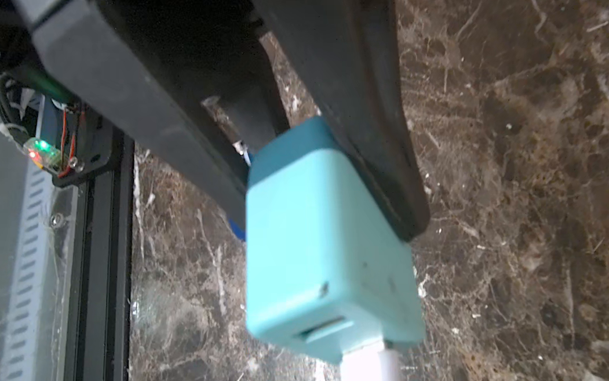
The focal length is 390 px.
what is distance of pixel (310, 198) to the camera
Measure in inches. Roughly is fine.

approximately 3 inches

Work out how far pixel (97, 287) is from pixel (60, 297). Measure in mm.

approximately 36 millimeters

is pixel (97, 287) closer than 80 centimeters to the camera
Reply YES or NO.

YES

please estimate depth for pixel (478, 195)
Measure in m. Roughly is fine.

approximately 0.22 meters

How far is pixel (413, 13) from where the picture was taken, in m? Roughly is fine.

approximately 0.29 meters

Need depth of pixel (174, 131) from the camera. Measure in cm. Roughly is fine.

approximately 10 centimeters

